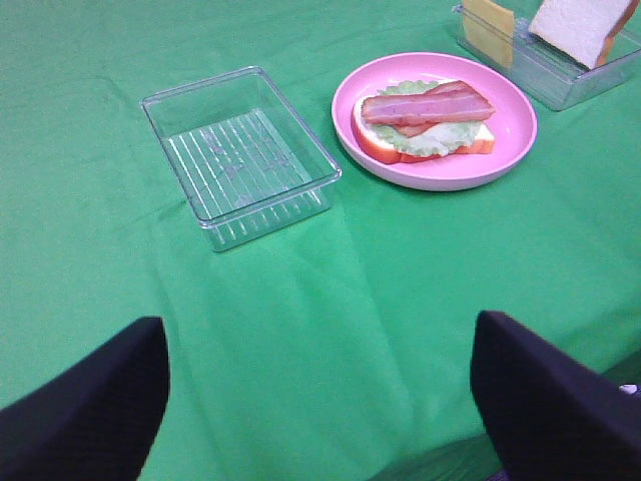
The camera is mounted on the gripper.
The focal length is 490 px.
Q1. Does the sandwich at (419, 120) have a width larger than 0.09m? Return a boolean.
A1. true

